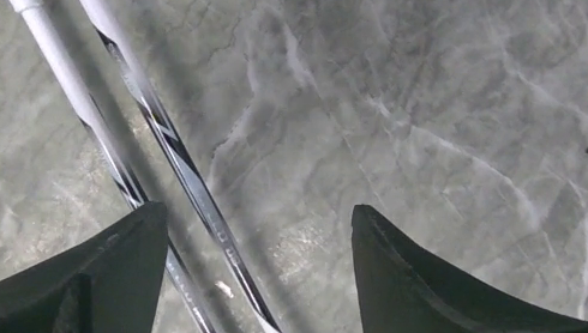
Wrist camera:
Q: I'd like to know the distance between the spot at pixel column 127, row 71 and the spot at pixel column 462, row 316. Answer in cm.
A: 13.0 cm
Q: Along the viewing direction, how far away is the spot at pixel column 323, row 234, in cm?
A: 19.8 cm
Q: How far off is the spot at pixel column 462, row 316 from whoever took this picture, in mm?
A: 72 mm
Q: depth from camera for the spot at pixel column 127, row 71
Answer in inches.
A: 6.5 in
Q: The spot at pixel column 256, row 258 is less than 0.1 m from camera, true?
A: nope
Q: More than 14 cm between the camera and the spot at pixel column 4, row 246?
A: yep
